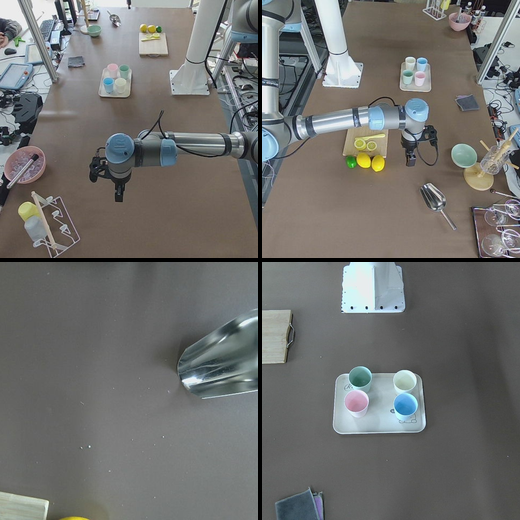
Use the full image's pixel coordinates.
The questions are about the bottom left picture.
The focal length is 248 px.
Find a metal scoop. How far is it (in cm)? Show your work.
Location: (237, 356)
Endpoints: (230, 321), (242, 393)
Apparent size = sqrt((242 - 230)^2 + (393 - 321)^2) = 73 px
Physical size: about 9.2 cm
Depth = focal length * physical size / apparent size = 248 * 9.2 / 73 = 31.3 cm
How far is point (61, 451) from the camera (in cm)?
33.9
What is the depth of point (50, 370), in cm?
33.1
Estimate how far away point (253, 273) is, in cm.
33.2
